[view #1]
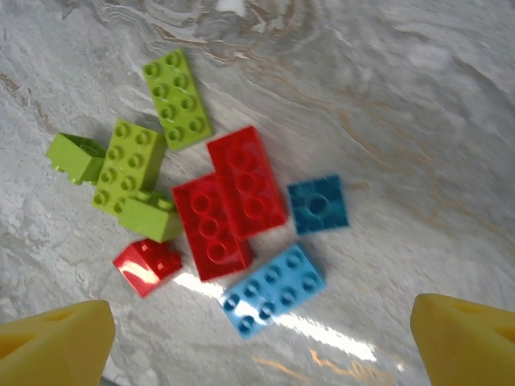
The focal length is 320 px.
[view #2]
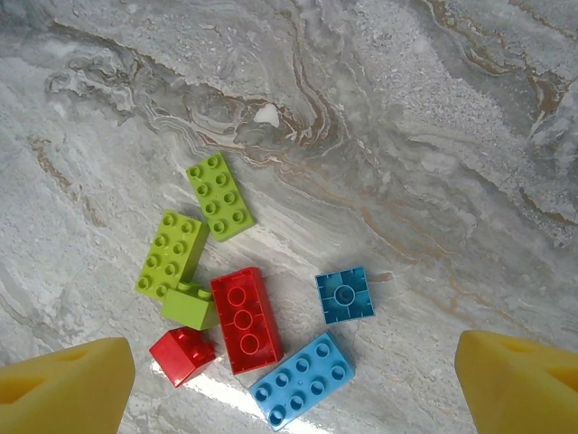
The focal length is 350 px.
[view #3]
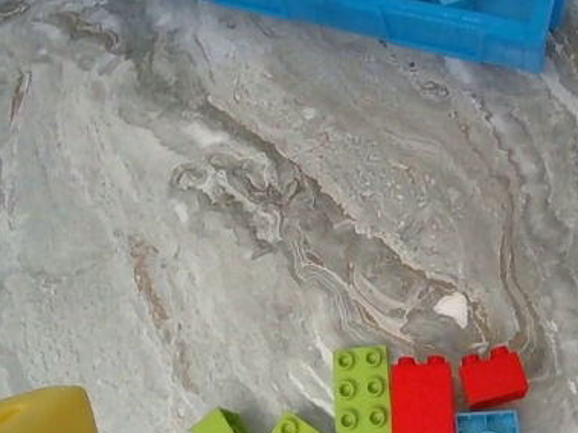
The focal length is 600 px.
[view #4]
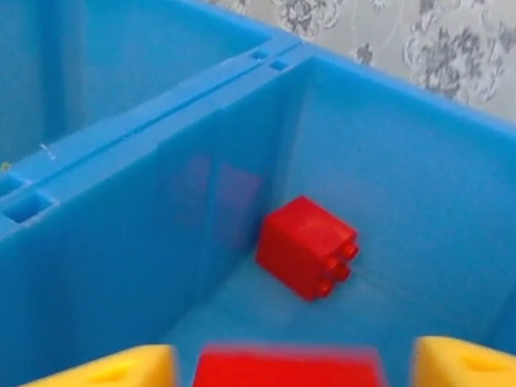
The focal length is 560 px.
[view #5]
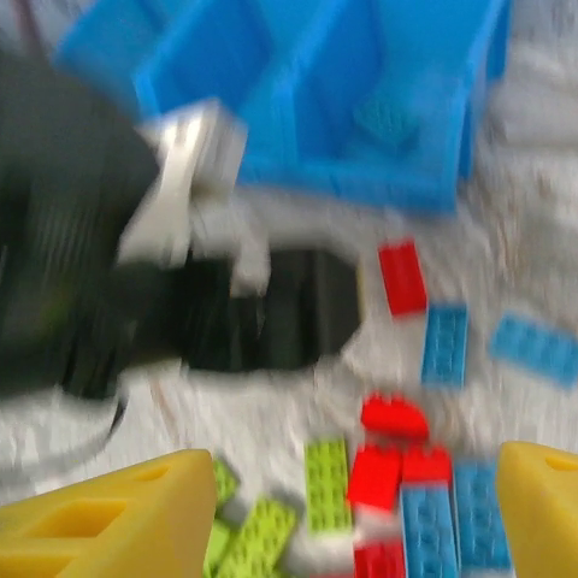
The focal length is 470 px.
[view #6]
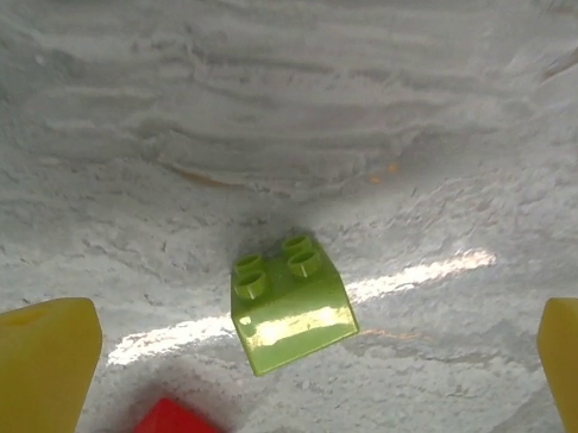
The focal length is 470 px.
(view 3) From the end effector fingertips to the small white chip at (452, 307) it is 27 centimetres.
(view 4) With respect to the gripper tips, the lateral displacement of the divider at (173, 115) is 4 centimetres to the left.
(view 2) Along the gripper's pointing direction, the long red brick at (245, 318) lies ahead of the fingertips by 12 centimetres.
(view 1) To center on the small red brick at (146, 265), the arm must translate left.
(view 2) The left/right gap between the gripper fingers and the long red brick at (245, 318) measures 3 centimetres to the left.
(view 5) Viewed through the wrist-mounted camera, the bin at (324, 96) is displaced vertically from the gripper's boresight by 5 centimetres up.
